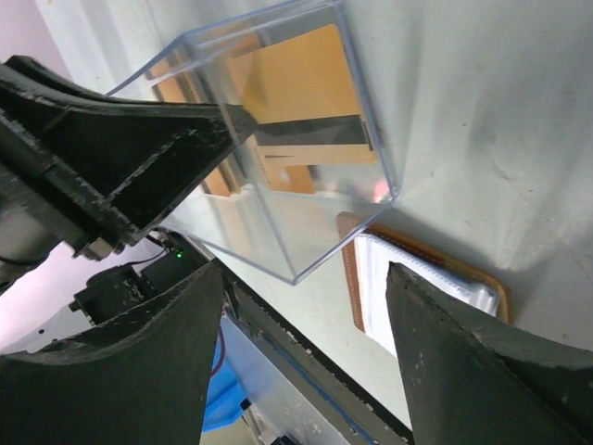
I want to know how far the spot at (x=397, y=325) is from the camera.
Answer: 129 millimeters
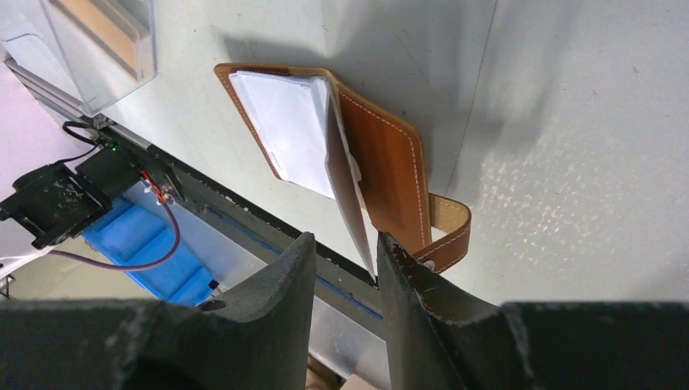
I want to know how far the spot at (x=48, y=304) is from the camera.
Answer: 35 millimeters
